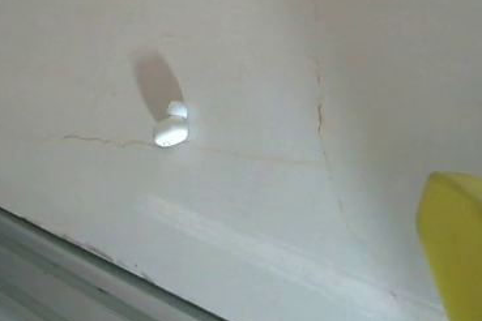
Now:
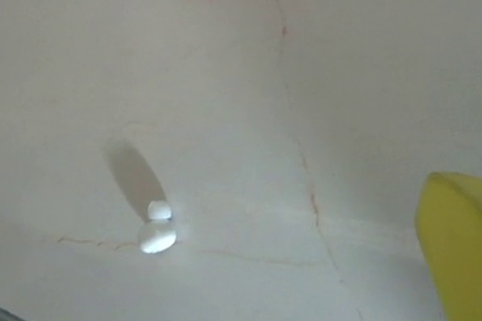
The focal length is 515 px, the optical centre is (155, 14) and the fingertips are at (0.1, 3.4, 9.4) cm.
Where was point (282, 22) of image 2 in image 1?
out of view
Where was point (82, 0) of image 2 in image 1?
out of view
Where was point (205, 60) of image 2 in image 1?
out of view
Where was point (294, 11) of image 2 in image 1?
out of view
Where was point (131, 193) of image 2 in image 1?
[149, 97]
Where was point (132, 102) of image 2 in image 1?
[170, 18]
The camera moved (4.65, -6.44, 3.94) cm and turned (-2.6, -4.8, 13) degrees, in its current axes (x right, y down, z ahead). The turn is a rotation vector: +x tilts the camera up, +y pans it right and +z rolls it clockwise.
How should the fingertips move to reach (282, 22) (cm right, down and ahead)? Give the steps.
Same point in image 1: out of view, so can't triangulate
Depth by eye ≈ 22.3 cm
Right of the camera = (x - centre x) × depth / focal length = (282 - 155) × 22.3 / 515 = 5.5 cm
Down from the camera = (y - centre y) × depth / focal length = (22 - 14) × 22.3 / 515 = 0.3 cm
From the fingertips = (right, down, depth) - fingertips = (5.5, 0.3, 22.3) - (0.1, 3.4, 9.4) = (5.4, -3.1, 12.9) cm
Between the fingers? no
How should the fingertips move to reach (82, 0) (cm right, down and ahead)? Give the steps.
Same point in image 1: out of view, so can't triangulate
Depth by eye ≈ 29.6 cm
Right of the camera = (x - centre x) × depth / focal length = (82 - 155) × 29.6 / 515 = -4.2 cm
Down from the camera = (y - centre y) × depth / focal length = (0 - 14) × 29.6 / 515 = -0.8 cm
From the fingertips = (right, down, depth) - fingertips = (-4.2, -0.8, 29.6) - (0.1, 3.4, 9.4) = (-4.3, -4.2, 20.2) cm
Between the fingers? no
